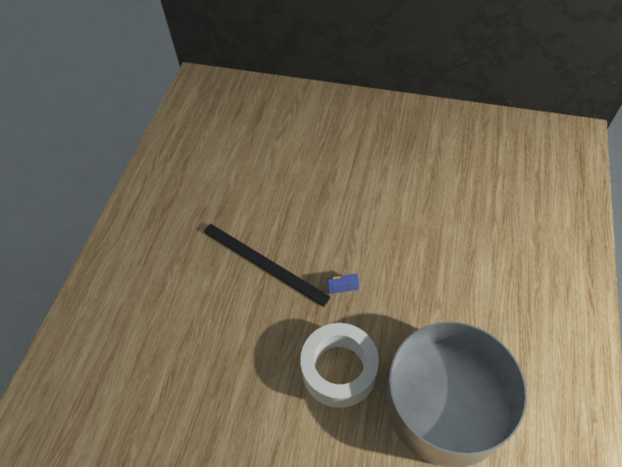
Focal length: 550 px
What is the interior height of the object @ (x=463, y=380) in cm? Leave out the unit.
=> 7.6
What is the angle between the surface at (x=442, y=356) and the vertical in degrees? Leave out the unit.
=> 90
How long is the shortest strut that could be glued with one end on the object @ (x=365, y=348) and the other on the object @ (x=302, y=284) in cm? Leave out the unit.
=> 5.2
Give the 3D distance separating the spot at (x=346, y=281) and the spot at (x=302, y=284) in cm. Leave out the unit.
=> 7.7
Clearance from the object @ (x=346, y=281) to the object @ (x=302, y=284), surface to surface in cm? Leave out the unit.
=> 0.5
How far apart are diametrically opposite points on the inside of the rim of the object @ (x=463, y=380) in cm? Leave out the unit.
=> 17.9
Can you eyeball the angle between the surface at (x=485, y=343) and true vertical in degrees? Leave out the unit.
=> 0
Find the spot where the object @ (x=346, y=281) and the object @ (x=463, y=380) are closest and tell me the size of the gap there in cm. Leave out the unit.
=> 13.4
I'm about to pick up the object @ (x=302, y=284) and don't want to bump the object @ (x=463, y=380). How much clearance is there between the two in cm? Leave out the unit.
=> 14.9
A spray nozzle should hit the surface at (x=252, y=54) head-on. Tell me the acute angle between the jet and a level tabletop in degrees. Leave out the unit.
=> 0
